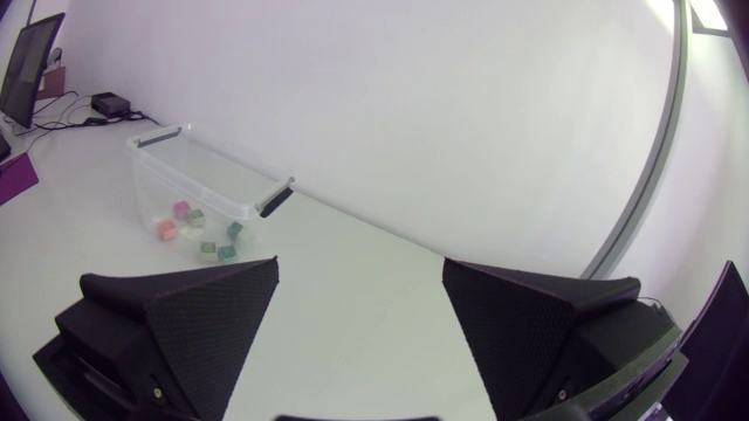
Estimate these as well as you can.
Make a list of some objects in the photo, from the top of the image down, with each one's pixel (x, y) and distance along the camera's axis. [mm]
clear plastic bin: [170, 167], 297 mm
pink cube: [180, 209], 331 mm
green cube: [197, 219], 331 mm
pink cube: [167, 230], 370 mm
green cube: [208, 252], 365 mm
green cube: [227, 254], 360 mm

